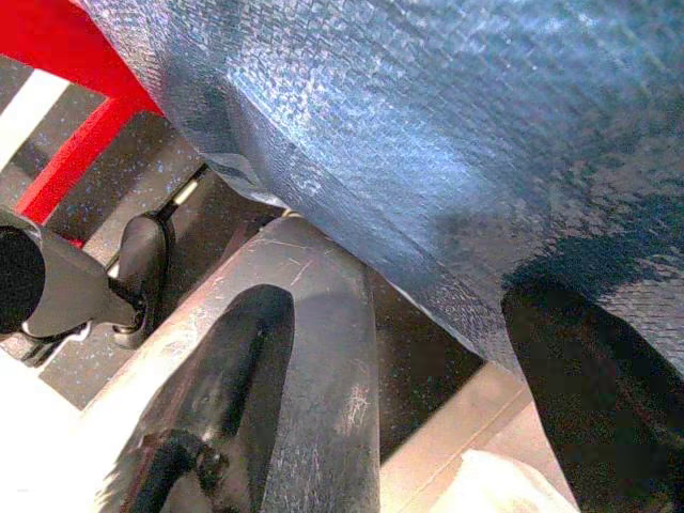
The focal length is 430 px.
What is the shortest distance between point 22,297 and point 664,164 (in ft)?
1.277

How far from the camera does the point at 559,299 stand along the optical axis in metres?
0.085

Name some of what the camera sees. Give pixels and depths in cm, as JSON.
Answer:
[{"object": "machine", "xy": [426, 127], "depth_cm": 7.9}]

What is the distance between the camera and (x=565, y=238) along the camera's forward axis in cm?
8.3

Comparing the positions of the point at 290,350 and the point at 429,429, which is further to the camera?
the point at 429,429

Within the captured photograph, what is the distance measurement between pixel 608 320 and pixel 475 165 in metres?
0.036

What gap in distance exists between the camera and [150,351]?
0.390ft

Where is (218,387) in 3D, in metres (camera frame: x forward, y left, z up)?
(0.062, 0.018, -0.020)

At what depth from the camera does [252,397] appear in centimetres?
6.5

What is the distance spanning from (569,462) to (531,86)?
2.49 inches

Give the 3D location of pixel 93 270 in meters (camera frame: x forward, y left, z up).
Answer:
(0.431, 0.250, -0.021)

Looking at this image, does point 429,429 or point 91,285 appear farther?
point 429,429

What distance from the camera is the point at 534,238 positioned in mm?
88

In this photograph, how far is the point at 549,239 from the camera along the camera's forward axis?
0.086 meters

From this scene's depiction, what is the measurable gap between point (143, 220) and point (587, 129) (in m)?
0.607

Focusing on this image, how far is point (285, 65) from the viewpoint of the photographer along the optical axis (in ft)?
0.310

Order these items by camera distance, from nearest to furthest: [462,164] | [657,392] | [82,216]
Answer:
1. [657,392]
2. [462,164]
3. [82,216]

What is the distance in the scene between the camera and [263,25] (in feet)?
0.287
